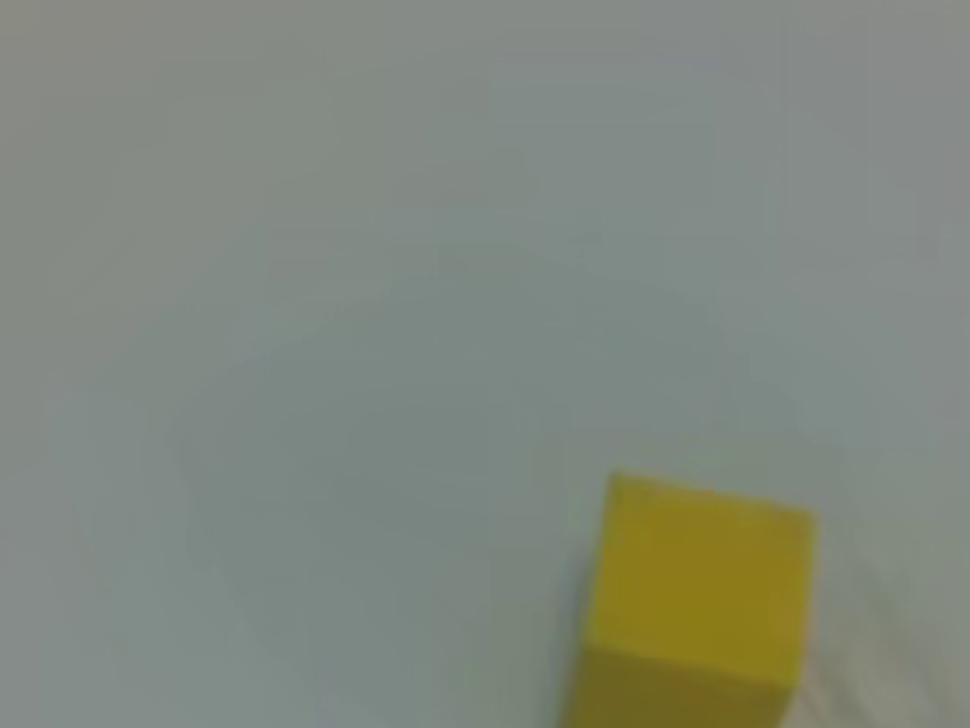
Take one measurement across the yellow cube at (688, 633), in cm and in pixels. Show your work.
Physical span: about 3.7 cm
Edge pixels: (590, 613), (799, 656)
Span in the image = sqrt((799 - 590)^2 + (656 - 613)^2) = 213 px
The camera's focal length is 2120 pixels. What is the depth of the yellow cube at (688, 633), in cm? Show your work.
Depth = focal length * physical span / span in the image = 2120 * 3.7 / 213 = 36.8 cm
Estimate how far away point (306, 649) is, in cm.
40.2
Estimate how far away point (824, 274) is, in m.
0.47
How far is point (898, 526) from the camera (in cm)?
43.4
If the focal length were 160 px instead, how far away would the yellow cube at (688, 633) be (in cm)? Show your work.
Depth = focal length * physical span / span in the image = 160 * 3.7 / 213 = 2.8 cm
